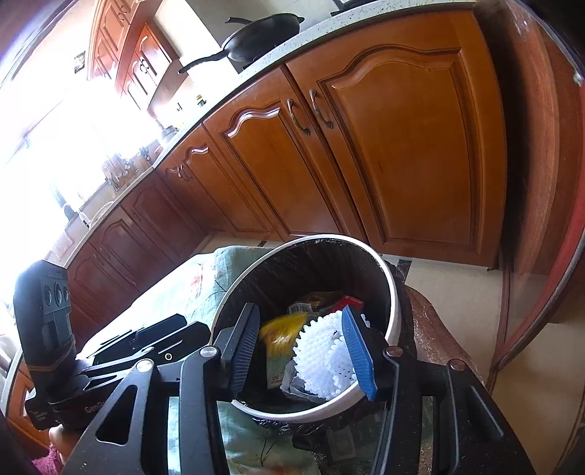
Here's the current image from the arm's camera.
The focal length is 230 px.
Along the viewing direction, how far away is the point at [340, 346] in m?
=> about 0.157 m
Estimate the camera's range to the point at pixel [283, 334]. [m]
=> about 0.245 m
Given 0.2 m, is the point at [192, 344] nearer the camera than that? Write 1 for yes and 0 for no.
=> 1
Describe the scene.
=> This is a kitchen with glossy brown wooden cabinets and a speckled countertop, seen at a tilt. A black gripper is in front of an open round bin with a pale rim, which has some rubbish in it. Bright light comes in from the left.
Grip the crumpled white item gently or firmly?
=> Gently
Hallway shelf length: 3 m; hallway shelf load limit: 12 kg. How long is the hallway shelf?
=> 3 m long
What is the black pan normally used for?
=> It is normally used for cooking food on a stove.
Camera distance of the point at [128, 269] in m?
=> about 1.260 m
